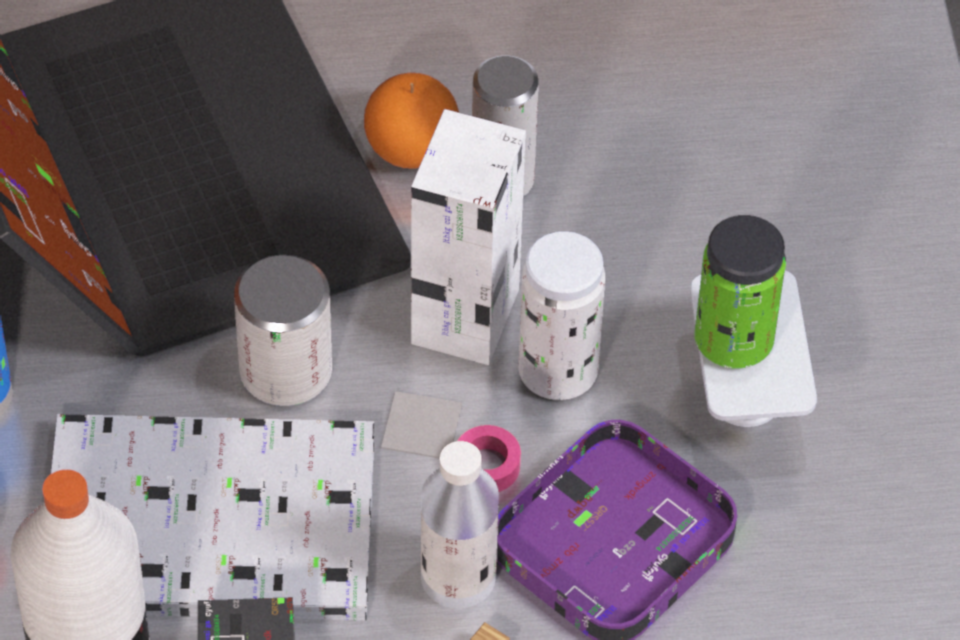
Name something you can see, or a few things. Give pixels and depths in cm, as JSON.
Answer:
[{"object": "jar", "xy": [561, 315], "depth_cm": 264.8}, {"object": "box", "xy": [466, 236], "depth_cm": 263.7}]

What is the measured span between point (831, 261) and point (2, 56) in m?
0.72

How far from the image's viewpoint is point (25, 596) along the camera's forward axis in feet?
7.81

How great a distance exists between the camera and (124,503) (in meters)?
2.66

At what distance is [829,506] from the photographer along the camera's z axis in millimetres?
2693

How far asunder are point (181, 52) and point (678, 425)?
554 millimetres

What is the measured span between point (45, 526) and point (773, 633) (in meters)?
0.60

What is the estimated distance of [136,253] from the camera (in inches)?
110.63

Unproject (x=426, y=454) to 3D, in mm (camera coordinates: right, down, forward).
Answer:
(-42, 106, 2712)

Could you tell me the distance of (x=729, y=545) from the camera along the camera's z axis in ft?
8.74

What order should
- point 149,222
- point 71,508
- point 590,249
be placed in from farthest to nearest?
point 149,222 → point 590,249 → point 71,508

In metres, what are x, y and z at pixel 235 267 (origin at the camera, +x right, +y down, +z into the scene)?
(-0.199, -0.043, 2.805)

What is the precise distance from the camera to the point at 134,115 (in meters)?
2.90

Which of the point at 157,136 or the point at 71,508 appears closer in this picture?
the point at 71,508

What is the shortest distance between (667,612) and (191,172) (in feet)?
1.85

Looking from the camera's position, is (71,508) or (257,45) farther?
(257,45)

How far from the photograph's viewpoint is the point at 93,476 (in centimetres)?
267.5

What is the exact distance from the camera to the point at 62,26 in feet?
9.69
